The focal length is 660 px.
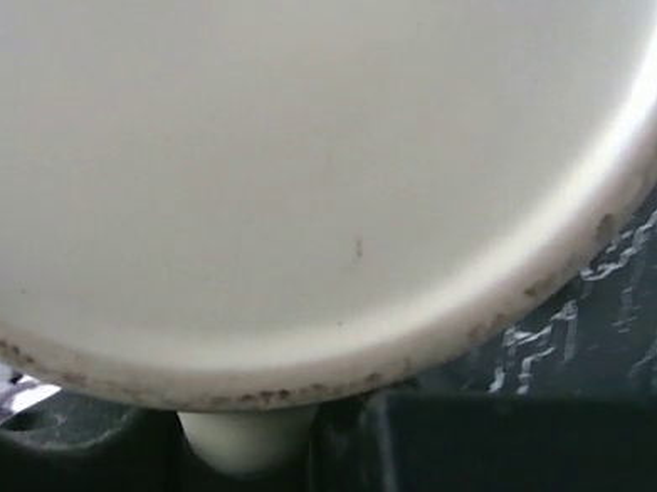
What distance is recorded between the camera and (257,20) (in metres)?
0.065

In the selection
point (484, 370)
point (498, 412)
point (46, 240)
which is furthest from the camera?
point (484, 370)

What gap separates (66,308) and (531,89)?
4.9cm

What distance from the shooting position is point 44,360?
2.45 inches

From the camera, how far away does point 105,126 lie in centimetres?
6.4

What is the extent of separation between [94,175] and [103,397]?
22mm

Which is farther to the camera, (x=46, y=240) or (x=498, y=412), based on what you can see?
(x=46, y=240)

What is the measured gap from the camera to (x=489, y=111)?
0.064 m

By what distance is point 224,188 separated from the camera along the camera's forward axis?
6.4 cm

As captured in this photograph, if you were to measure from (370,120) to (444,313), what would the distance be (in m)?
0.020

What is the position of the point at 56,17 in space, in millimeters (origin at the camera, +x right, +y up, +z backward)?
(-28, 23, -64)

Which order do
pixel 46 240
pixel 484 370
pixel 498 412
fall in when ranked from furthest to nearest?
pixel 484 370 → pixel 46 240 → pixel 498 412

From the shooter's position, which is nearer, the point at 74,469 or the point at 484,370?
the point at 74,469

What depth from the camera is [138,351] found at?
6.2 centimetres

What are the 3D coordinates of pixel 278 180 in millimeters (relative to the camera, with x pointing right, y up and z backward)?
(-5, 6, -64)

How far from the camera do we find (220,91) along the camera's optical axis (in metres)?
0.064

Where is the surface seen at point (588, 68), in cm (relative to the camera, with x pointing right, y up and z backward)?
(2.4, 1.7, -6.2)

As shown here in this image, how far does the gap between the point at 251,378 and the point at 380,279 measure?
0.050 feet

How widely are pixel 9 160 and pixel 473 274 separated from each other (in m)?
0.046

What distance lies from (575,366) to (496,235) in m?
0.448

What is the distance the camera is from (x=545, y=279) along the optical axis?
64 millimetres

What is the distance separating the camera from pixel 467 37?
0.064 metres
